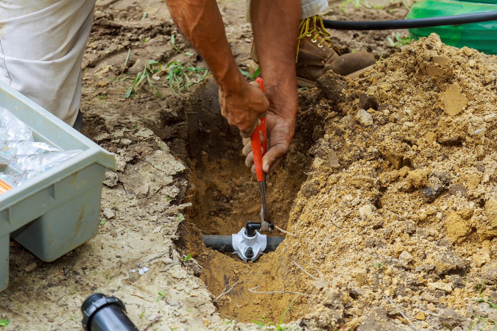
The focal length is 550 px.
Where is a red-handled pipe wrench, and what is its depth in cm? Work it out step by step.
Location: (259, 165)
Edges: (257, 79), (265, 231)
Size in the image = sqrt((265 - 257)**2 + (231 - 79)**2) = 152 px
Real size ~ 25.2 cm
Depth = focal length * real size / size in the image = 550 * 25.2 / 152 = 91.2 cm
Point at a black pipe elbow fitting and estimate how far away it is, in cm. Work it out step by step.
Location: (254, 227)
Edges: (245, 230), (274, 224)
Size in the image = sqrt((274 - 245)**2 + (230 - 224)**2) = 30 px
Real size ~ 4.9 cm
Depth = focal length * real size / size in the image = 550 * 4.9 / 30 = 89.8 cm
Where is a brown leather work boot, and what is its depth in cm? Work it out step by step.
Location: (319, 54)
Edges: (252, 49), (375, 59)
Size in the image = sqrt((375 - 252)**2 + (59 - 49)**2) = 123 px
Real size ~ 25.9 cm
Depth = focal length * real size / size in the image = 550 * 25.9 / 123 = 115.8 cm
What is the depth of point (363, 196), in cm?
85.8
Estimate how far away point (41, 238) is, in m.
0.731
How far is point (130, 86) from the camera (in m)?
1.146
